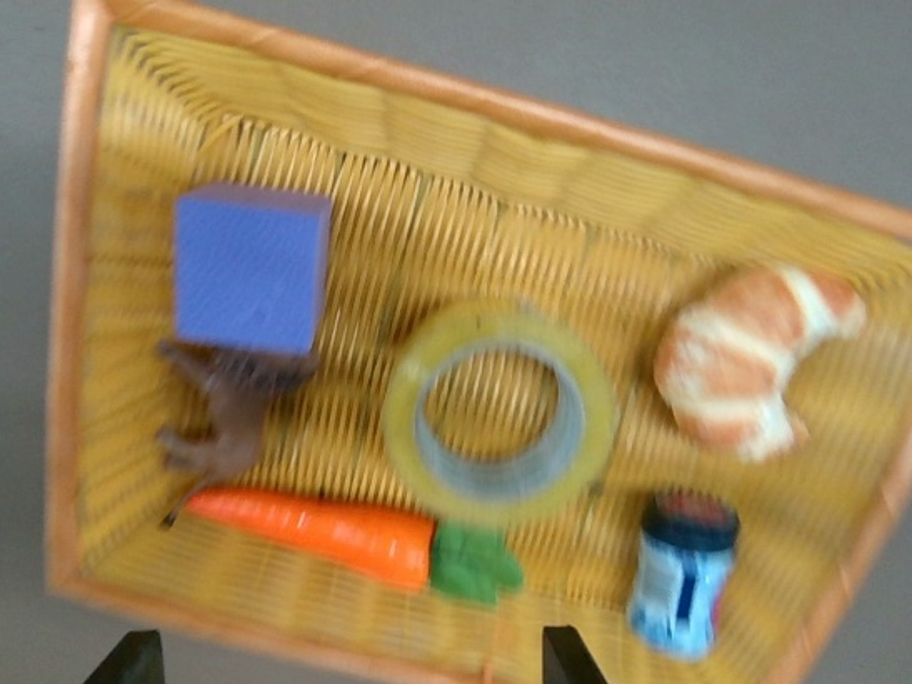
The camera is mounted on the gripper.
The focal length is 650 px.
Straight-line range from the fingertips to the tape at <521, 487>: 18.6 centimetres.
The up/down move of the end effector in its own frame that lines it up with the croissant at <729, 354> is 6.6 centimetres up.
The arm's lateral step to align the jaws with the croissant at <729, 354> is 16.5 centimetres right.
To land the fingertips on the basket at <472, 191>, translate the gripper 5.0 centimetres right, 14.6 centimetres up and 17.6 centimetres forward.
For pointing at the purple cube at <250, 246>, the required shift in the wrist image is up.
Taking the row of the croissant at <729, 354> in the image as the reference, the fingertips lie below it.
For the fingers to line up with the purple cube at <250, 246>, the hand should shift 4.9 centimetres left.
